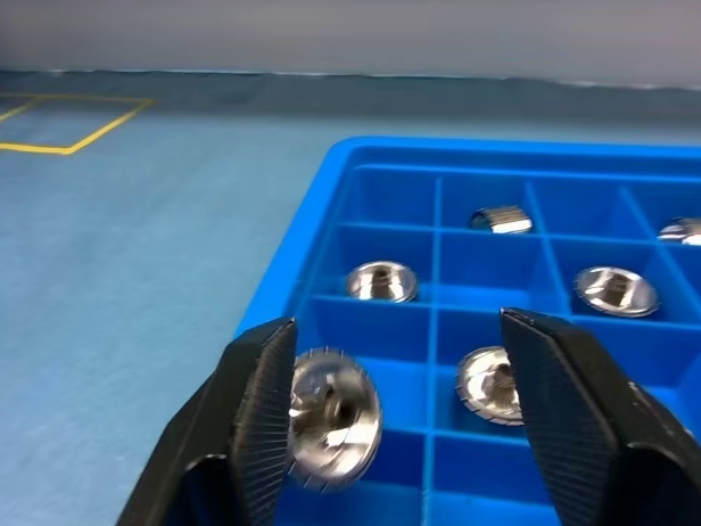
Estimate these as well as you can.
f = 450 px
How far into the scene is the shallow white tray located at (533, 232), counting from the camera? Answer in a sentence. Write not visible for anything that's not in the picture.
not visible
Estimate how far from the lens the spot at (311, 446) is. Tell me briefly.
Around 5.4 inches.
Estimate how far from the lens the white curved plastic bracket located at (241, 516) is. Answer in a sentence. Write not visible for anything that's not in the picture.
not visible
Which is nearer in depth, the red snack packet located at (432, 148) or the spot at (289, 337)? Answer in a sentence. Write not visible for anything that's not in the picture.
not visible
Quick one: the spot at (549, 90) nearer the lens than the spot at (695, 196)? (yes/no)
No.
